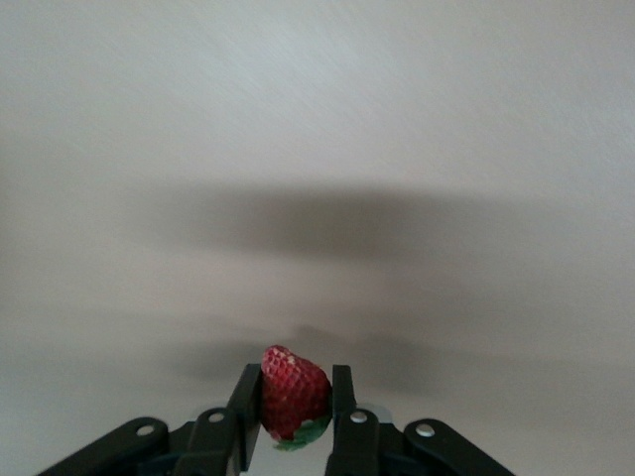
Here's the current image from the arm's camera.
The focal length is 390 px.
How far from the camera would you say the red strawberry at 289,388 is?
It's roughly 14.0 centimetres from the lens.
What distance is there between the red strawberry at 289,388 and the point at 483,190?
About 11.9 centimetres apart.
Next, the distance between the point at 24,103 and the point at 376,445.
Roughly 19.4 centimetres.
Please tell me the depth of the point at 24,103 as seen from the camera.
Around 16.5 centimetres.
What's the length of the vector from the point at 569,307 to the point at 483,323?
Around 4.2 centimetres.
How far from the camera would you say the point at 483,190 is?
It's roughly 17.3 centimetres from the lens.
How far from the camera would you say the point at 263,345 is?
About 19.2 centimetres from the camera.
Which has the larger distance to the camera, the point at 376,445 or the point at 483,323?
The point at 483,323.
